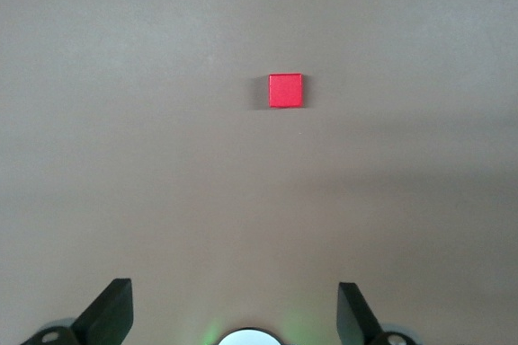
In image terms, is the small matte red cube left of the end effector? Write 1 for yes and 0 for no.
Answer:
0
How far ahead along the tool axis is the small matte red cube from the TCP in centimetres?
Answer:
~38 centimeters.
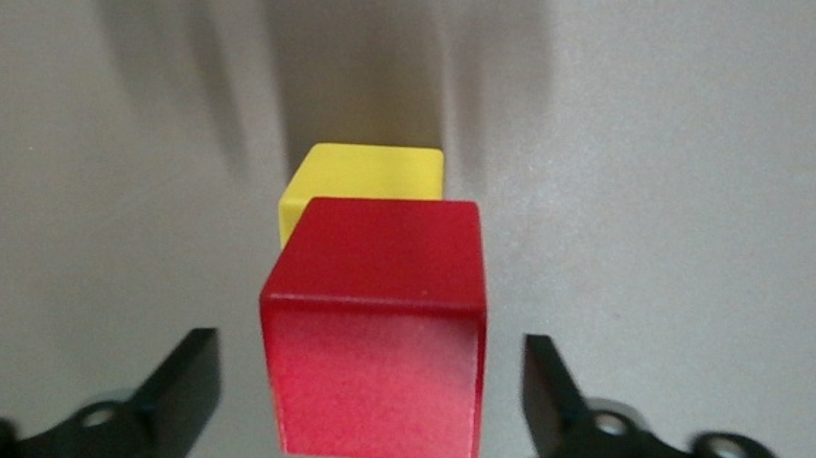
In image terms, is the small matte bright-yellow cube left of the end effector? Write 1 for yes and 0 for no.
Answer:
1
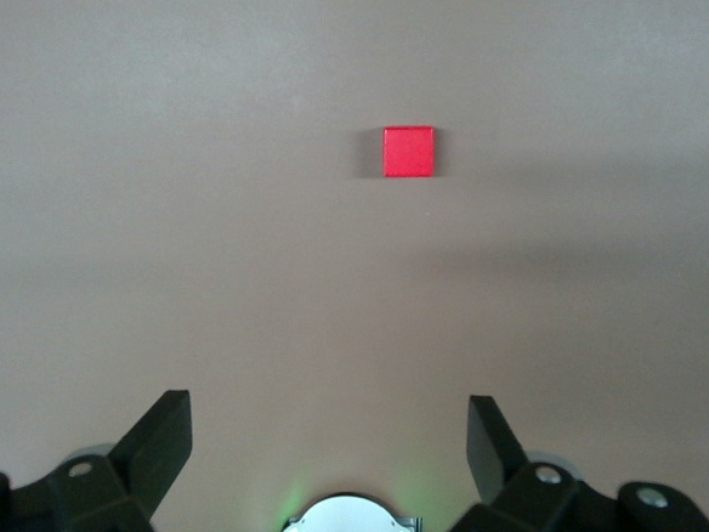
In image terms, is the small matte red cube left of the end effector? Write 1 for yes and 0 for no.
Answer:
0
